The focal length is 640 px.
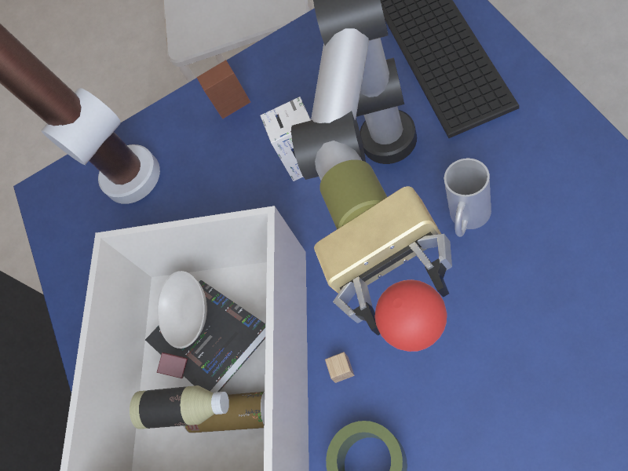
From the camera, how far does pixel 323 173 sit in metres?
0.801

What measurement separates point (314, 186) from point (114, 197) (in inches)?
15.39

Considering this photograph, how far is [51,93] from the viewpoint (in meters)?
1.040

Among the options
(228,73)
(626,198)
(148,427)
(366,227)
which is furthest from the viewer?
(228,73)

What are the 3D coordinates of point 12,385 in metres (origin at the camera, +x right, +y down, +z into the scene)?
(-0.628, 0.312, 1.343)

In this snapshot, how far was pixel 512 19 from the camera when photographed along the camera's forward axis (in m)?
2.190

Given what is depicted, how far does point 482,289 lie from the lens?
99.4 centimetres

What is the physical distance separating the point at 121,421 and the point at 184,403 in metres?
0.179

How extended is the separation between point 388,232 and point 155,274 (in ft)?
1.901

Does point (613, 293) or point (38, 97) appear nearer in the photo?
point (613, 293)

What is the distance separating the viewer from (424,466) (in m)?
0.906

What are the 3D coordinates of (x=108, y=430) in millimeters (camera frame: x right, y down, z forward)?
(-309, 294, 968)

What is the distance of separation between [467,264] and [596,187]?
0.238 metres

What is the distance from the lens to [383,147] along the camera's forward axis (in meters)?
1.112

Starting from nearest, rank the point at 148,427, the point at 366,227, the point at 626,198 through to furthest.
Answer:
the point at 366,227
the point at 148,427
the point at 626,198

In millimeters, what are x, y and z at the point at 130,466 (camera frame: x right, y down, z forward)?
(-289, 364, 1013)

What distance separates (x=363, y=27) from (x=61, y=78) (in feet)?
7.228

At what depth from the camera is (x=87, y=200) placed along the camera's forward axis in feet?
4.216

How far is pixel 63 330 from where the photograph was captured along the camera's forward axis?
3.824 feet

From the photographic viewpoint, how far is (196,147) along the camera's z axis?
126.9 cm

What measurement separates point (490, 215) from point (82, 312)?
739 mm

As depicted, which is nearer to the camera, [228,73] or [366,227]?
[366,227]
